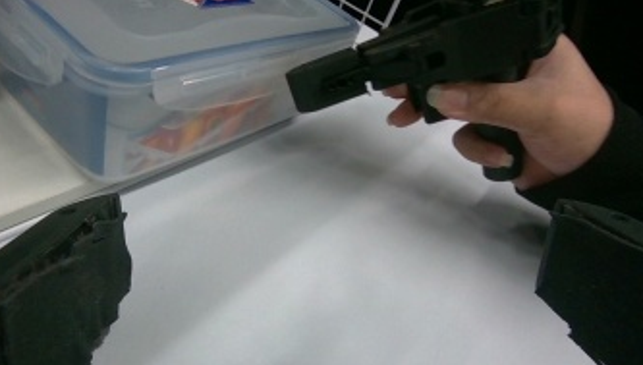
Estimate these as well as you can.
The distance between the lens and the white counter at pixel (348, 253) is 24.4cm.
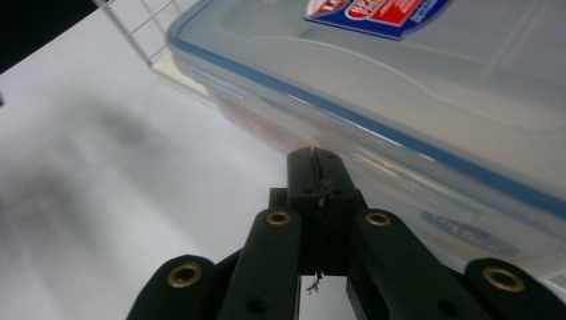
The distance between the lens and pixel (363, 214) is 7.7cm.
